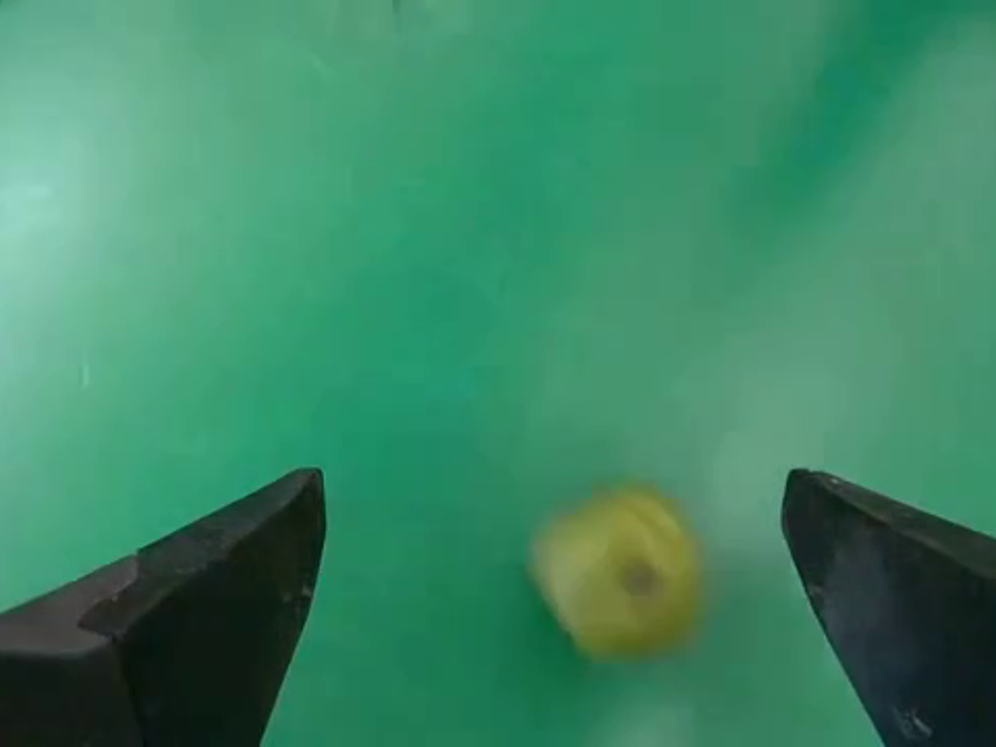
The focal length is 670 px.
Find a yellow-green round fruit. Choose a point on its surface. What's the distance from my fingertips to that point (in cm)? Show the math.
Where the fingertips would meet: at (560, 497), depth ≈ 11.0 cm
Yellow-green round fruit: at (619, 573), depth ≈ 17.1 cm
Forward = object depth - fingertip depth = 17.1 - 11.0 = 6.1 cm
Right of the fingertips ≈ 2.1 cm
Down from the fingertips ≈ 3.0 cm
Total distance = √(forward² + right² + down²) = √(6.1² + 2.1² + 3.0²) = 7.1 cm
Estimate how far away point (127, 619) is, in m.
0.06
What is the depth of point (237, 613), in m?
0.08
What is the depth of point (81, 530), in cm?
21.7
